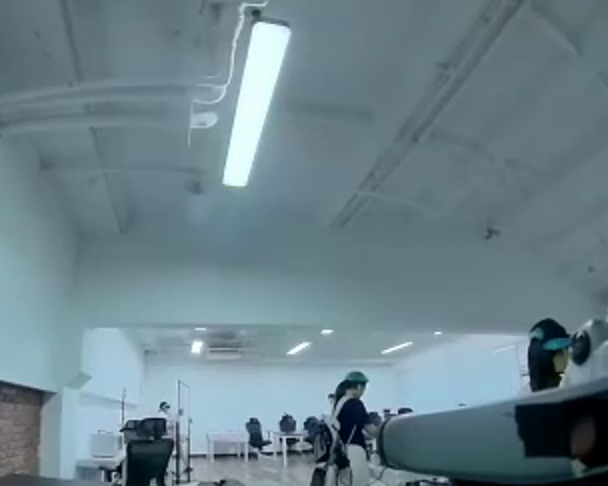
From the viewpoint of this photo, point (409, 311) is 144 in away.
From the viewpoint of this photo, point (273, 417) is 185 in away.
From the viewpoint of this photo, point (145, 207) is 113 in away.
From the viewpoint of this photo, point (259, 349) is 195 in away.
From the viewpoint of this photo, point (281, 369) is 205 in away.
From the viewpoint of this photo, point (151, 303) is 100 in away.
